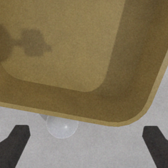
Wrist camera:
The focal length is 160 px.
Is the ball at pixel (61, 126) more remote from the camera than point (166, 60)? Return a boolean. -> True
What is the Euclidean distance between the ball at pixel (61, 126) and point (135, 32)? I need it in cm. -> Roughly 18.9 centimeters.
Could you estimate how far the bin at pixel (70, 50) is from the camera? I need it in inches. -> Roughly 10.0 inches.
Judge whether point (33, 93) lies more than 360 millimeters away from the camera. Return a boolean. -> False
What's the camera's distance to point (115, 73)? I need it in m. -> Roughly 0.266 meters.
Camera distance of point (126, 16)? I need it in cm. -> Roughly 23.1 centimeters.
